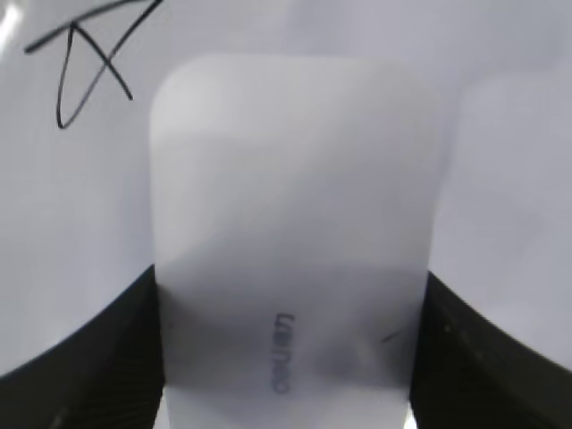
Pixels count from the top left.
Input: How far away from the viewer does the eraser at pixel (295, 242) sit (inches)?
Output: Depth: 3.7 in.
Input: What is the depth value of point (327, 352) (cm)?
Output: It's about 9.9 cm away.
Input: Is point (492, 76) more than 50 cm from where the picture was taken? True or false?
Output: False.
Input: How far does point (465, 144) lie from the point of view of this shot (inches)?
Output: Maybe 9.0 in.
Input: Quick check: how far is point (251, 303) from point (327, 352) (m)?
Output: Approximately 0.021 m.
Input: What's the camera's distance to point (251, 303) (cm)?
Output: 9.7 cm from the camera.
